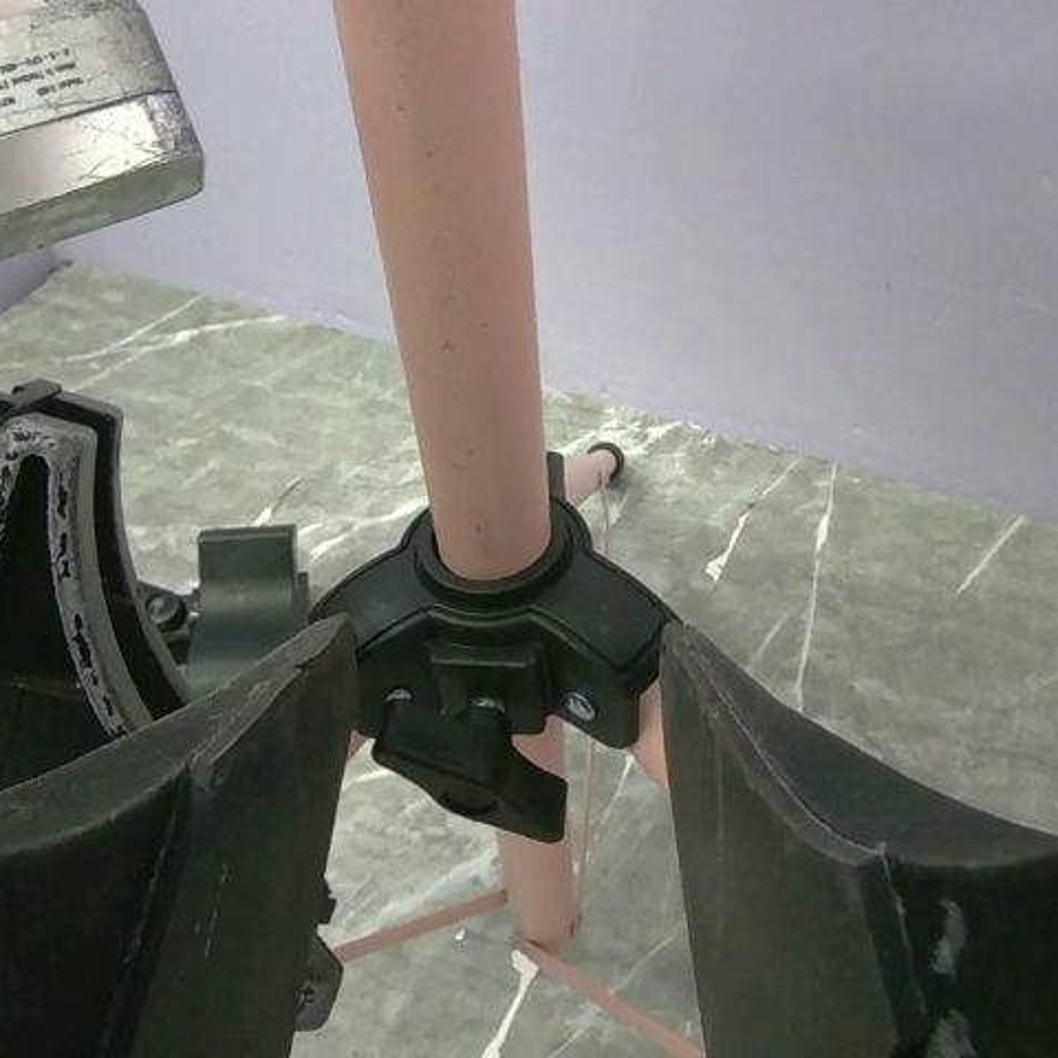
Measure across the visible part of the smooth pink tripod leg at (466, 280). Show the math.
Actual size ≈ 1.8 cm
Edge pixels: (389, 294), (532, 269)
Apparent size = √((532 − 389)² + (294 − 269)²) = 145 px
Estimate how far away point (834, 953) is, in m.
0.06
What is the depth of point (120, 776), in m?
0.09
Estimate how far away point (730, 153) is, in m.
0.42
